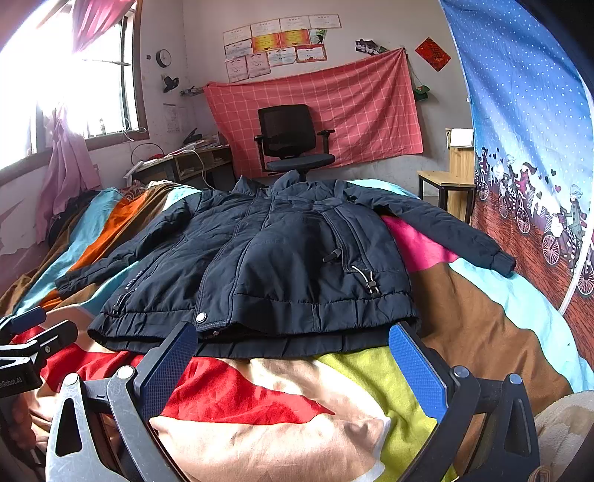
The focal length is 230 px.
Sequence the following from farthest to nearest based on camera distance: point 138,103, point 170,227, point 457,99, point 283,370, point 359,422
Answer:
point 457,99
point 138,103
point 170,227
point 283,370
point 359,422

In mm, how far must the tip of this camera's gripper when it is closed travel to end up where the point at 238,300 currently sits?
125

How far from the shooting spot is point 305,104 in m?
1.657

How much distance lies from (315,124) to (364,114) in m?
0.465

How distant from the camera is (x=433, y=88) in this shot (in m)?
1.420

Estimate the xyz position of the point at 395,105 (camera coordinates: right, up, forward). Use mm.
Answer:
(922, 1393, 1594)

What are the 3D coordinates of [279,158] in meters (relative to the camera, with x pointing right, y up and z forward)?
(-0.132, 0.846, 1.802)

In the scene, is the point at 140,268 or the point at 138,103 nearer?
the point at 140,268

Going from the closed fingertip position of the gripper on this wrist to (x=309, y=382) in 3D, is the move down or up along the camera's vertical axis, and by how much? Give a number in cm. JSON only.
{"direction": "down", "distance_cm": 9.0}

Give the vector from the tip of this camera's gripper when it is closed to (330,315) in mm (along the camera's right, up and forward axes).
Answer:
(37, -27, 112)

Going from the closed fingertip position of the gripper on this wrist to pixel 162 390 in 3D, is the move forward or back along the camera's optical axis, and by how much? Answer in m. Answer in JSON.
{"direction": "back", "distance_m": 0.059}

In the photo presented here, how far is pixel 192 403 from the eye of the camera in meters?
0.181

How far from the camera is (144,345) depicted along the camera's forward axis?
23.5 cm

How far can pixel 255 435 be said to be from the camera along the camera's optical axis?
146 millimetres

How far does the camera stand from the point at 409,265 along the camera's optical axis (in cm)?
34.4

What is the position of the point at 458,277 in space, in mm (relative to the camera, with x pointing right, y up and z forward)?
(255, -30, 288)

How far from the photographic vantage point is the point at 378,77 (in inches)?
57.46

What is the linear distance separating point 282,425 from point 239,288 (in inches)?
6.03

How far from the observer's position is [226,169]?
2.003 m

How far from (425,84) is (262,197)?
2110 millimetres

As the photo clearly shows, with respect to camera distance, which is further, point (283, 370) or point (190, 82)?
point (190, 82)

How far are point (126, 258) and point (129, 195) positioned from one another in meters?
0.695

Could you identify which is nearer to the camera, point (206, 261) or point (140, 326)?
point (140, 326)

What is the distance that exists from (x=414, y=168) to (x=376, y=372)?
2.208m

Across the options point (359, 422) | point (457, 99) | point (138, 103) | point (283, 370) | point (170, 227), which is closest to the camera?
point (359, 422)

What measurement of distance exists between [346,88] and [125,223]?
1959 millimetres

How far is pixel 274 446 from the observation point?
0.136m
